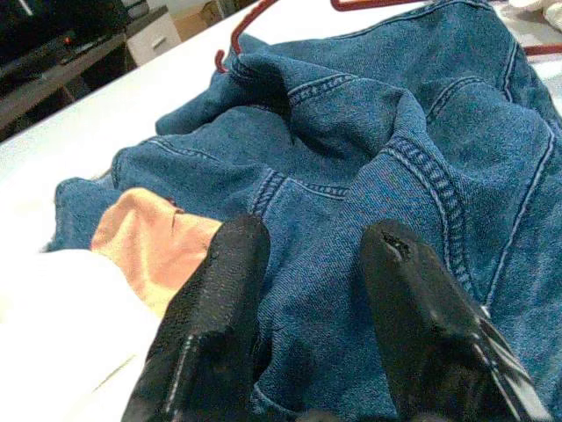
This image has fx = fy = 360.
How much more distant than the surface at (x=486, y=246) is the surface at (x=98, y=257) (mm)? 31 millimetres.
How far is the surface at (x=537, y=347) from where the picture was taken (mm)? It's 116 millimetres away.
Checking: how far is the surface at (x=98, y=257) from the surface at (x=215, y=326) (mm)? The distance is about 122 millimetres.
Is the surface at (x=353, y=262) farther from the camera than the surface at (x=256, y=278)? Yes
